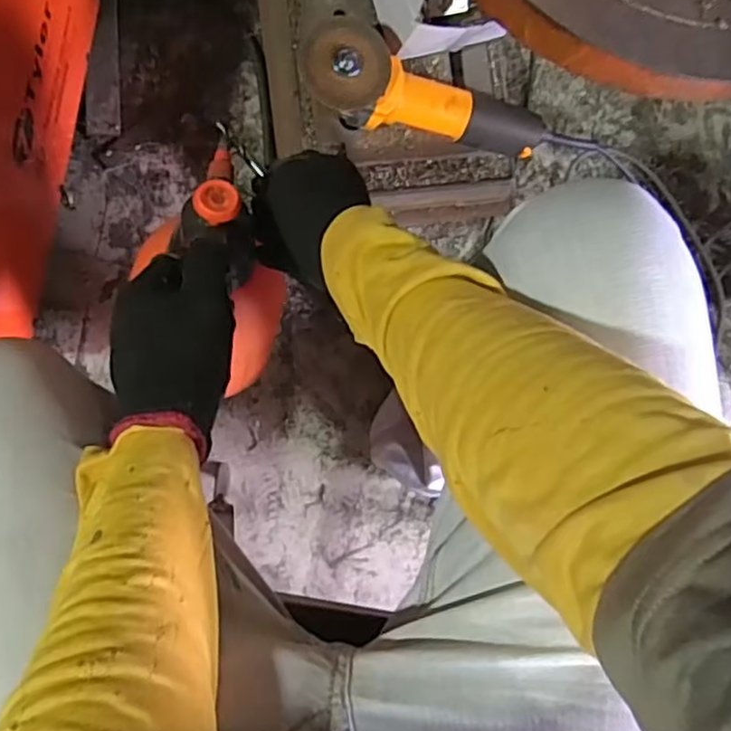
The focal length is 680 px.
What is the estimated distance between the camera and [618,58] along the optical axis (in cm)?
28.8

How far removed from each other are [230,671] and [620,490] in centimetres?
23.3

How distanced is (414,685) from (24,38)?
0.561m

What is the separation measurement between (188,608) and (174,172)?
600 mm

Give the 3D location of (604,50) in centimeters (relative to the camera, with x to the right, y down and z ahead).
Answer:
(10.4, -13.8, 28.6)

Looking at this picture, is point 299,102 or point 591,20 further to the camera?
point 299,102

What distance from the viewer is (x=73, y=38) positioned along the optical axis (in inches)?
25.99

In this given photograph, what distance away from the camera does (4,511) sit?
392 millimetres

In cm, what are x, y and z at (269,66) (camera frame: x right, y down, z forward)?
(-11.8, -36.6, 79.2)

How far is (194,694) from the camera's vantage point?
34.5cm

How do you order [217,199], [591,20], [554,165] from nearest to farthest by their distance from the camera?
[591,20] < [217,199] < [554,165]

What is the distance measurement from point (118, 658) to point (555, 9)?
347 mm

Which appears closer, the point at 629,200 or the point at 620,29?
the point at 620,29

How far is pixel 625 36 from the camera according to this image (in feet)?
0.935

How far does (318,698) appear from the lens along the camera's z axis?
0.377 metres

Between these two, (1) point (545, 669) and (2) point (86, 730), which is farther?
(1) point (545, 669)

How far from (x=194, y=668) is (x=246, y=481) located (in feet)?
1.702

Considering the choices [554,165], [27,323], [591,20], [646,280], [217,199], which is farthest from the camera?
[554,165]

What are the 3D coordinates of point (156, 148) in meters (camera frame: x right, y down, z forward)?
(-0.258, -0.269, 0.810)

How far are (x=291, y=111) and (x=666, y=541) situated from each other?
647 mm

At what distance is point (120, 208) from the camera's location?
81.0 centimetres

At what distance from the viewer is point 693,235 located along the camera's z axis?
94.2 cm

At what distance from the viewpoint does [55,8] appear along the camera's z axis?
0.590 m
